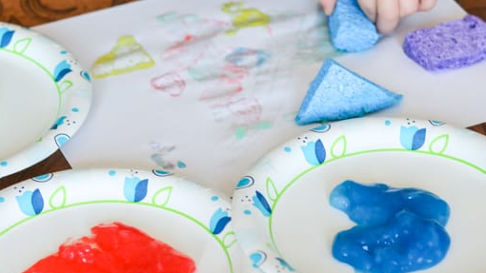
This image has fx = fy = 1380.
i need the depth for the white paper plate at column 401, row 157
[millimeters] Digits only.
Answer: 870
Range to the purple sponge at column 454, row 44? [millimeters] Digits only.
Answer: 974
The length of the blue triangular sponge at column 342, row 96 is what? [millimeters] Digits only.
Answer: 66
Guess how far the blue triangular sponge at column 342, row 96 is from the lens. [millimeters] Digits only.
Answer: 912
